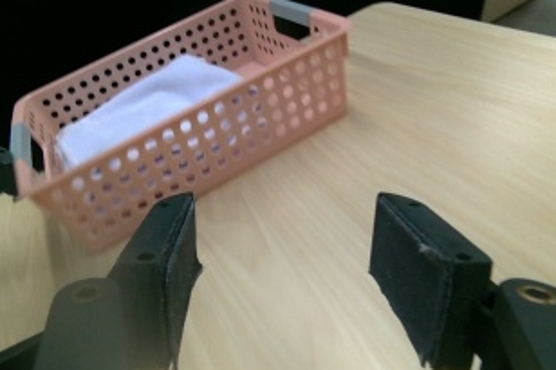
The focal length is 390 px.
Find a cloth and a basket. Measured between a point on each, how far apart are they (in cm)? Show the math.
Cloth: pixel (157, 98), depth ≈ 42.3 cm
Basket: pixel (230, 136), depth ≈ 32.9 cm
Difference across the image ≈ 10.0 cm
Depth difference = 42.3 − 32.9 = 9.4 cm
Total distance = √(difference across the image² + depth difference²) = √(10.0² + 9.4²) = 13.7 cm
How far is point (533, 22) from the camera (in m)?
1.47
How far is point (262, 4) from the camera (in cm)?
43.5
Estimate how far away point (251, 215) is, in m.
0.31
